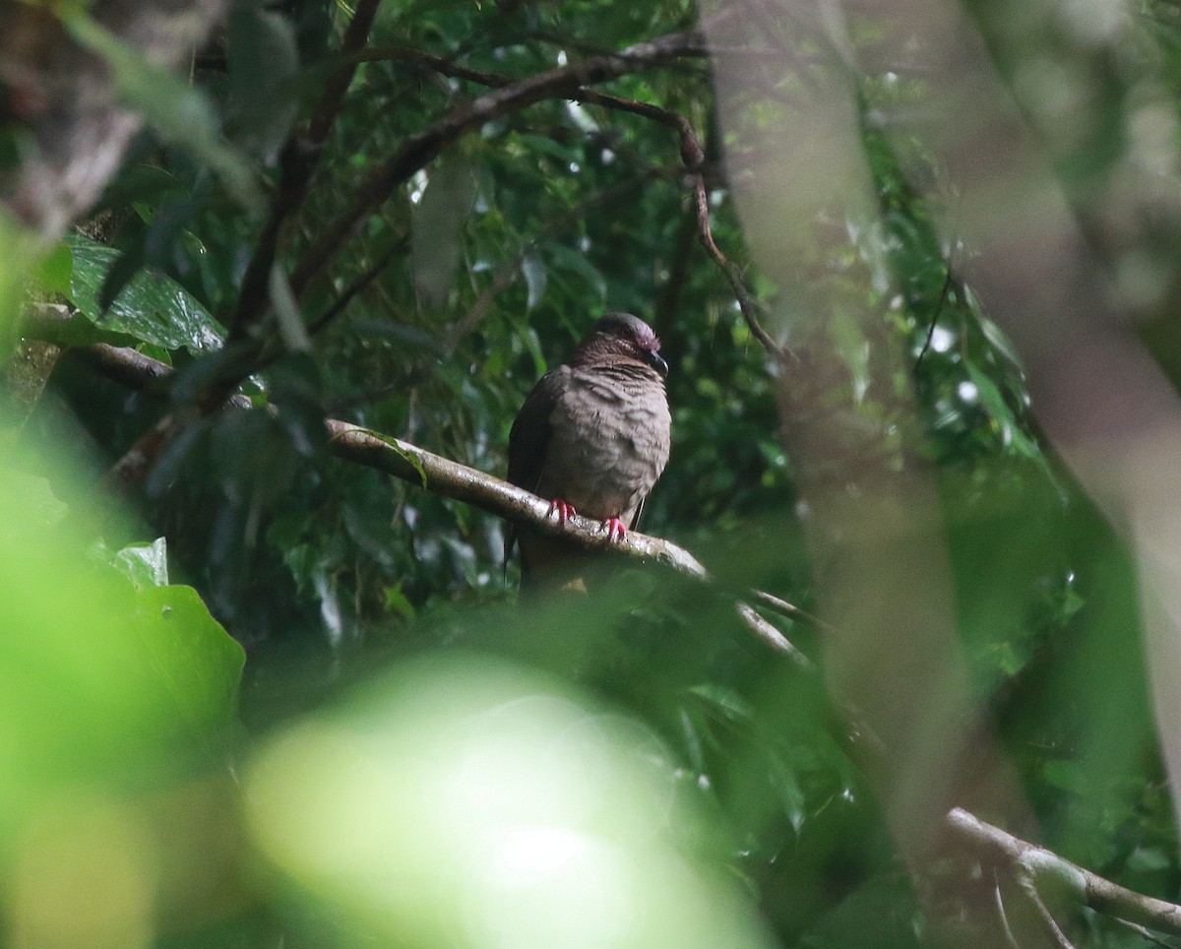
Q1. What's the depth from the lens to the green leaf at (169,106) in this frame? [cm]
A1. 83.9 centimeters.

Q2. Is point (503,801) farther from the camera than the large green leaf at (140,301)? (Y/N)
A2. N.

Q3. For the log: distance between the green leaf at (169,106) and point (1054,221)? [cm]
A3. 47.1 centimeters.

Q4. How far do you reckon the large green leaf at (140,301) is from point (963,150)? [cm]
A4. 62.5 centimeters.

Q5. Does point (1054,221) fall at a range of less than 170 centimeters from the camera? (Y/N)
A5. Y.

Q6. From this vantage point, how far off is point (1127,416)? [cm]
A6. 91.2 centimeters.

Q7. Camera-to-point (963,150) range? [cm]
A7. 98.1 centimeters.

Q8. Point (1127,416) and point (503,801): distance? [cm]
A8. 38.8 centimeters.

